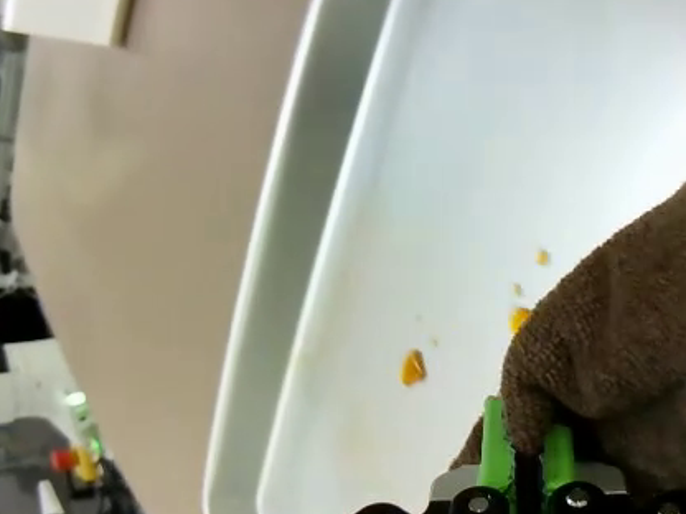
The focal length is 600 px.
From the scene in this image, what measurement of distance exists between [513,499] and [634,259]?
0.182 feet

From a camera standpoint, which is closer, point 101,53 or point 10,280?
point 101,53

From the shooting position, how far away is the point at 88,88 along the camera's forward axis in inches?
20.15

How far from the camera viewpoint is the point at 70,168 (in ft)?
1.821

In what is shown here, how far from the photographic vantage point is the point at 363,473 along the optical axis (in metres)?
0.239

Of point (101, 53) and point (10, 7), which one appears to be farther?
point (101, 53)

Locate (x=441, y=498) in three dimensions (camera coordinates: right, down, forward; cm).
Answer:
(1.7, 4.5, 10.4)

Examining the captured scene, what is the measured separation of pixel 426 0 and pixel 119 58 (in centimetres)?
32.7

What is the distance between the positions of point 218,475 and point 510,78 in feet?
0.760

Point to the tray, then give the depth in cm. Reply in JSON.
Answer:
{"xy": [319, 177], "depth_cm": 24.0}

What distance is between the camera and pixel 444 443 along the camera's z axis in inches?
8.06

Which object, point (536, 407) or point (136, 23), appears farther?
point (136, 23)

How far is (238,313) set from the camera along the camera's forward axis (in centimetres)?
25.9

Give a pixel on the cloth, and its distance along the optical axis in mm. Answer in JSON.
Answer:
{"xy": [663, 343], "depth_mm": 109}

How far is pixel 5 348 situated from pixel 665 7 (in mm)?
884

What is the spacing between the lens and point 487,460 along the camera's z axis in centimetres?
11.2

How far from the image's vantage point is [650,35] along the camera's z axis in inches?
5.58

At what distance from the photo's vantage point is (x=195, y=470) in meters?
0.365

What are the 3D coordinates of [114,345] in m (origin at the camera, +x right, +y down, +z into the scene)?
(-0.188, 0.071, 0.467)
